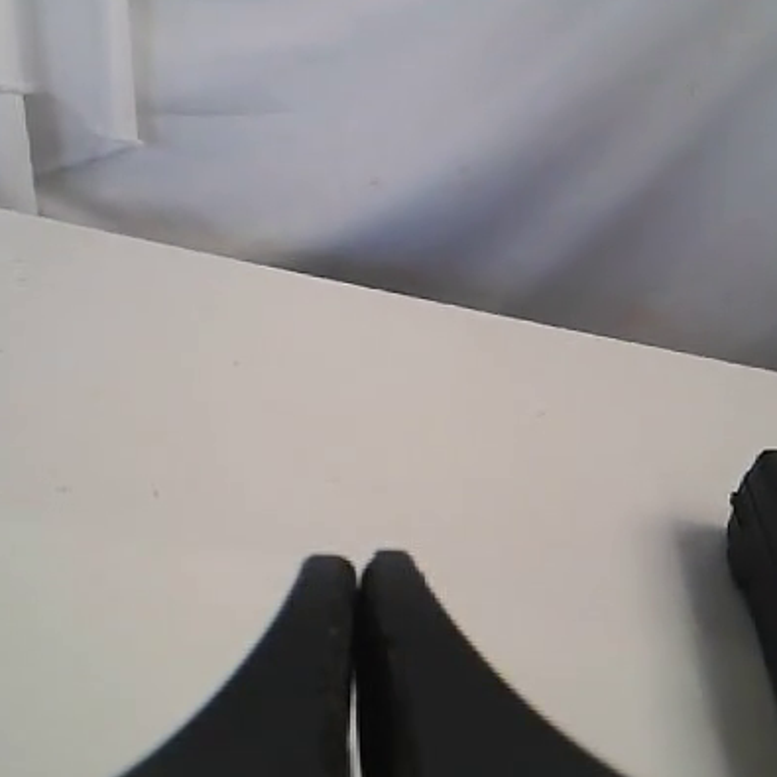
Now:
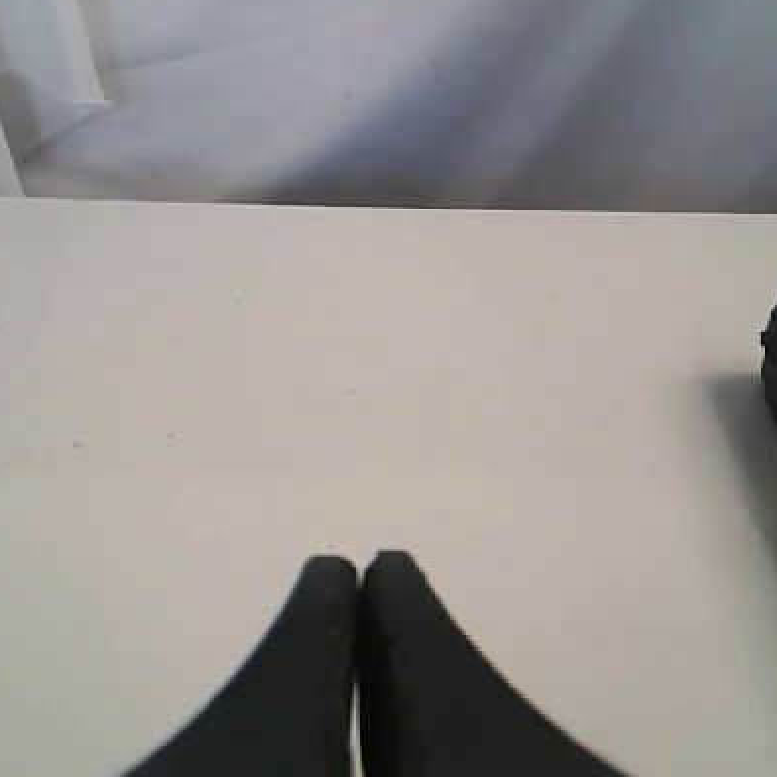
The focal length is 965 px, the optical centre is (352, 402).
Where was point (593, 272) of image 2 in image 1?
[578, 399]
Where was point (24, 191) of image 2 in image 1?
[40, 212]
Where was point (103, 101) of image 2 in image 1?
[136, 139]
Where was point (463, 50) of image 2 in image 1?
[487, 159]
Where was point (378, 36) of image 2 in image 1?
[410, 131]
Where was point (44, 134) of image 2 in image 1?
[66, 161]
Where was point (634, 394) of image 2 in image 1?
[602, 530]
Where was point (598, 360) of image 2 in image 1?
[573, 489]
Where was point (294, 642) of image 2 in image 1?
on the gripper
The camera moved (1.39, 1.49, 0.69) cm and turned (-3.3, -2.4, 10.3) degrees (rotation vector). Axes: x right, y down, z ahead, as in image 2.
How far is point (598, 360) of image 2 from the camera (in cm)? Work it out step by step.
Same point in image 1: (573, 489)
Lens distortion: small
Corrected for the turn = (573, 489) rotated by (3.3, 2.4, -10.3) degrees = (622, 389)
Shift in y = 389 − 360 = 29 px
Pixels from centre = 389 − 402 = -13 px
Depth = (focal length × move down − pixels from centre × move ahead) / shift = (965 × 1.49 − (-13) × 0.69) / 29 = (1437.85 − (-8.97)) / 29 = 1446.82 / 29 = 49.9 cm
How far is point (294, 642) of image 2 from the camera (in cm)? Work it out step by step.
Same point in image 1: it moves with the camera, so can't triangulate
Depth ≈ 9.2 cm
